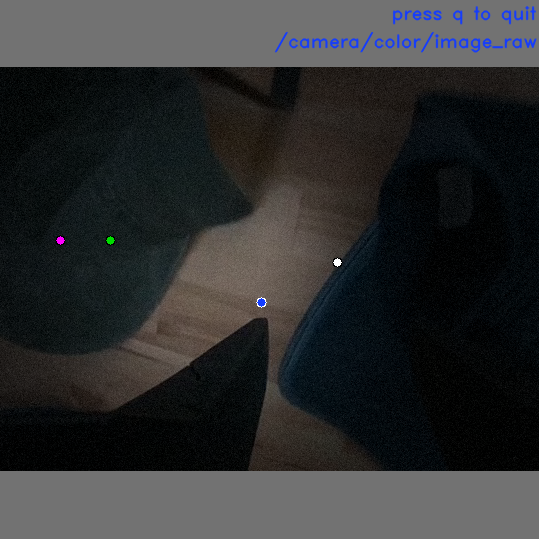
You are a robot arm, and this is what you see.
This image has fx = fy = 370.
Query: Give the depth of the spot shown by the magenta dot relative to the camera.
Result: around 206 mm
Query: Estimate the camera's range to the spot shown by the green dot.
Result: around 202 mm
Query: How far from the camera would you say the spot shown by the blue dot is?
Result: around 230 mm
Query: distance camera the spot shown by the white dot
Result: around 208 mm
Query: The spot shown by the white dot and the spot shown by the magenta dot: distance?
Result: around 151 mm
